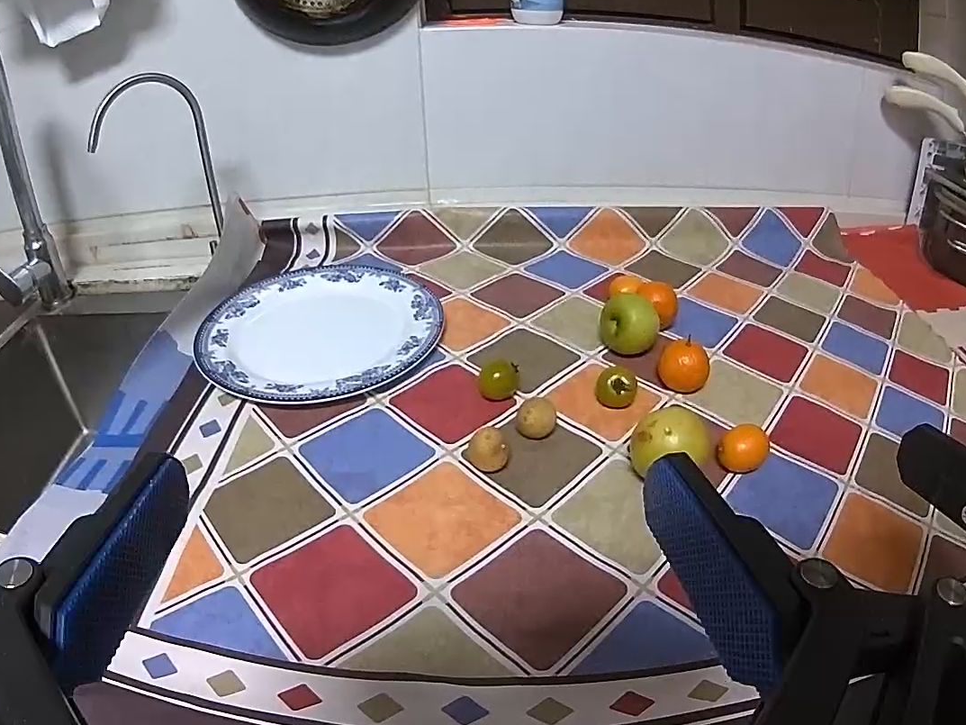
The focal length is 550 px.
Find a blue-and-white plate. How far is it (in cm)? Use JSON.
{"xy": [334, 331], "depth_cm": 48.6}
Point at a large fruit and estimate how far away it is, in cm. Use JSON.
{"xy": [629, 319], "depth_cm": 40.9}
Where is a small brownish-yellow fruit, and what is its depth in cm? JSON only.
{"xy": [535, 417], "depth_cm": 34.8}
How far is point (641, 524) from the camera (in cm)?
28.2
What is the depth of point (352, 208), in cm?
63.9
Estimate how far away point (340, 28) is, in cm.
52.5
